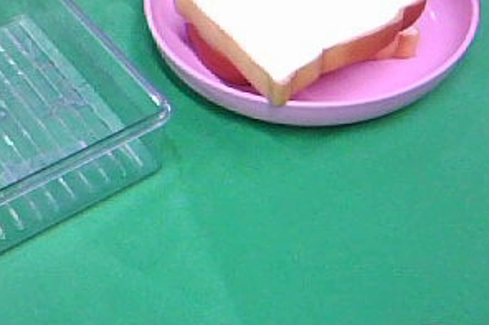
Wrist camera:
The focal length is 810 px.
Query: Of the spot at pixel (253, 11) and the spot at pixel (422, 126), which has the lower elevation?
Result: The spot at pixel (422, 126) is lower.
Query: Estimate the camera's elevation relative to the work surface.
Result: The camera is at 35.9 centimetres.
